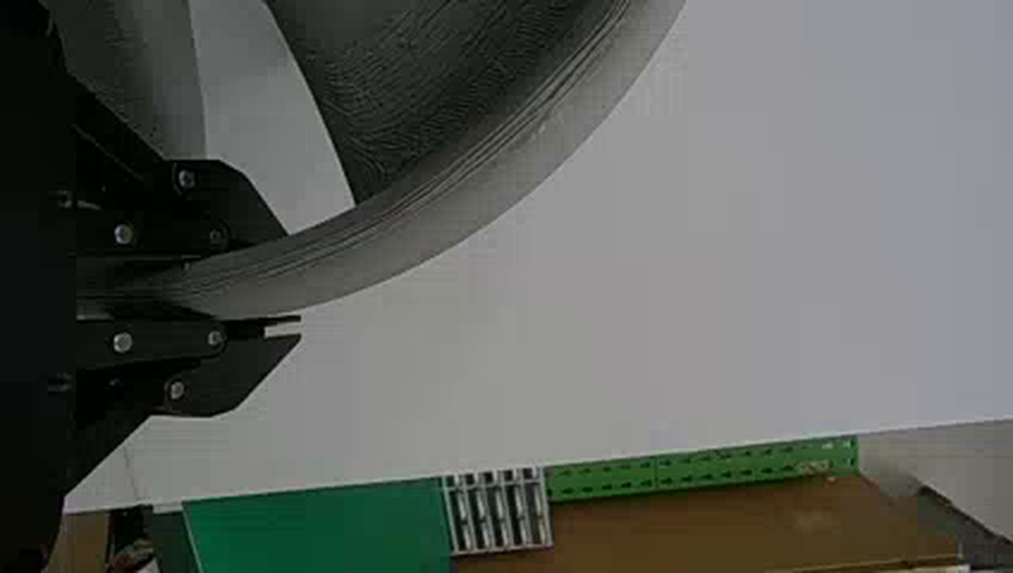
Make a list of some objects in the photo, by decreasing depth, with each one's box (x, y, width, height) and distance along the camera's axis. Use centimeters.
- green perforated strip: [545, 437, 313, 64]; 125.9 cm
- metal grate: [442, 468, 110, 88]; 113.6 cm
- brown cardboard box: [456, 478, 502, 95]; 112.9 cm

